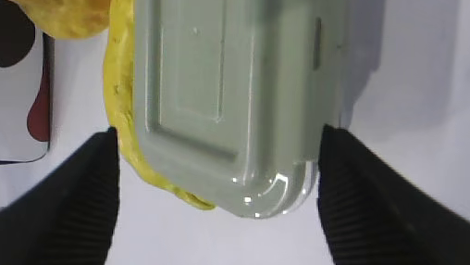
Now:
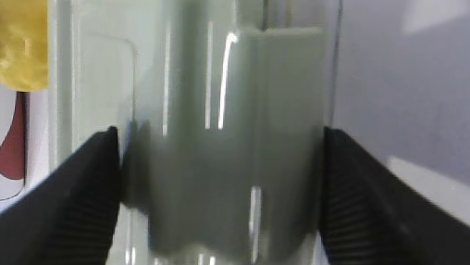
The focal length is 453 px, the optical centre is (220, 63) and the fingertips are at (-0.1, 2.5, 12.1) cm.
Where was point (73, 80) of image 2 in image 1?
out of view
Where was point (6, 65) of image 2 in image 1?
[63, 11]
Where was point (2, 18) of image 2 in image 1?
out of view
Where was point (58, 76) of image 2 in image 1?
out of view
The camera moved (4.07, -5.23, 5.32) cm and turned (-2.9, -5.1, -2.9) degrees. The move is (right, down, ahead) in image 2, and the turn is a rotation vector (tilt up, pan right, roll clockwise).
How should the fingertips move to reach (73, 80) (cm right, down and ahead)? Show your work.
Same point in image 1: out of view, so can't triangulate
Depth by eye ≈ 14.1 cm
Right of the camera = (x - centre x) · depth / focal length = (73 - 220) · 14.1 / 453 = -4.6 cm
Down from the camera = (y - centre y) · depth / focal length = (80 - 63) · 14.1 / 453 = 0.5 cm
Offset = (right, down, depth) - fingertips = (-4.6, 0.5, 14.1) - (-0.1, 2.5, 12.1) = (-4.5, -2.0, 2.0) cm
Between the fingers? no
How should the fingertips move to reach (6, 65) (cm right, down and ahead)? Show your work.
Same point in image 1: (63, 11)
Lens distortion: small
Without the rotation = (63, 11) rotated by (2.9, 5.1, 2.9) degrees = (109, -17)
Parallax in x = 109 - 6 = 103 px
Pixels from centre = 109 - 220 = -111 px
Depth = (focal length · move right - pixels from centre · move ahead) / parallax = (453 · 4.07 - (-111) · 5.32) / 103 = (1843.71 - (-590.52)) / 103 = 2434.23 / 103 = 23.6 cm
Right of the camera = (x - centre x) · depth / focal length = (6 - 220) · 23.6 / 453 = -11.1 cm
Down from the camera = (y - centre y) · depth / focal length = (65 - 63) · 23.6 / 453 = 0.1 cm
Offset = (right, down, depth) - fingertips = (-11.1, 0.1, 23.6) - (-0.1, 2.5, 12.1) = (-11.0, -2.4, 11.5) cm
Between the fingers? no
